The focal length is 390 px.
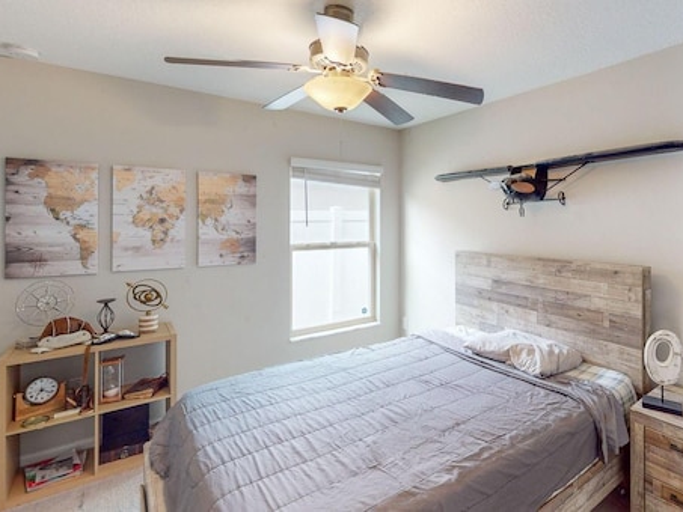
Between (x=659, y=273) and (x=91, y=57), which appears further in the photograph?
(x=91, y=57)

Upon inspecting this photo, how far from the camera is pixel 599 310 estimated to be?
2.22 meters

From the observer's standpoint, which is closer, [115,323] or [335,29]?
[335,29]

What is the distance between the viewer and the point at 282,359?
3.45 m

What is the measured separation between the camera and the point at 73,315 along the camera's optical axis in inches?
108

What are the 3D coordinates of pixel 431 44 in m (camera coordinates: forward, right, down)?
(2.09, 0.50, -1.15)

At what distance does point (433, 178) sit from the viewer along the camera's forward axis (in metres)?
3.61

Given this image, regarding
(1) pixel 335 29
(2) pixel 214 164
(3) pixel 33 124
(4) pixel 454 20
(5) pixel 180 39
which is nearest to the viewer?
(1) pixel 335 29

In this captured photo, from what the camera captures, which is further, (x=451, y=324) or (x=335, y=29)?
(x=451, y=324)

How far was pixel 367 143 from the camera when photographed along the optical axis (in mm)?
3784

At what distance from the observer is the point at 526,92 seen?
274cm

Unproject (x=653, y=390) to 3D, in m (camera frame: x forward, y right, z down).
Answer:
(1.93, 1.68, 0.72)

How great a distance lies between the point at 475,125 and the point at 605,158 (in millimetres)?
1193

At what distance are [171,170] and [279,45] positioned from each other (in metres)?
1.26

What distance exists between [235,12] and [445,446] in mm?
2123

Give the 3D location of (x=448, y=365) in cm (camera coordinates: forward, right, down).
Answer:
(241, 68, 69)

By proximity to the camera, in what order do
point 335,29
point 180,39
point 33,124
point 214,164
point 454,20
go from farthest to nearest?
point 214,164 > point 33,124 > point 180,39 > point 454,20 > point 335,29

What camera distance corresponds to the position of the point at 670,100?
198cm

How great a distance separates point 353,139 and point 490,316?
2031mm

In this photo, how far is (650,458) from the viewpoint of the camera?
172 centimetres

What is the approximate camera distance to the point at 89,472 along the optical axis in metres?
2.56

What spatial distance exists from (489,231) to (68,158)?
2.96 metres

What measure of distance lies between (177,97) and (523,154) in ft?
8.38
